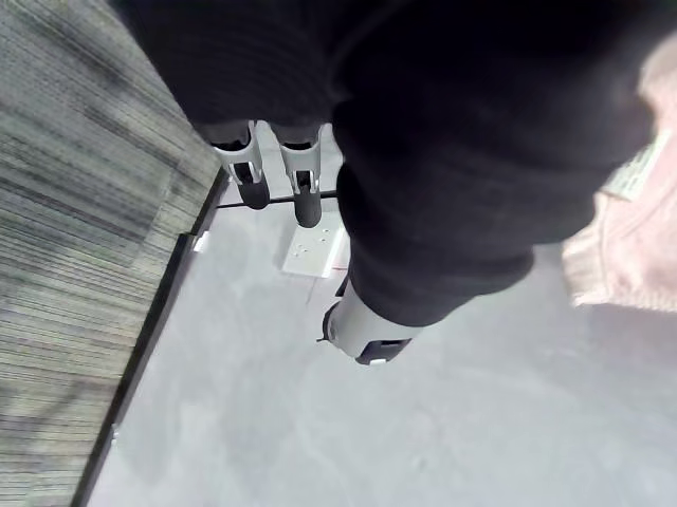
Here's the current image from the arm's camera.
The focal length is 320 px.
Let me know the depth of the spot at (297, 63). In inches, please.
~2.5 in.

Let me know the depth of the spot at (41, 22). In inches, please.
~16.1 in.

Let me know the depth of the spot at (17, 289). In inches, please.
~17.0 in.

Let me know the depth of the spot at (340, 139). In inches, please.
~2.5 in.

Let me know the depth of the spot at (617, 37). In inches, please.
~1.5 in.

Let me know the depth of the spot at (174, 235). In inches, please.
~22.2 in.

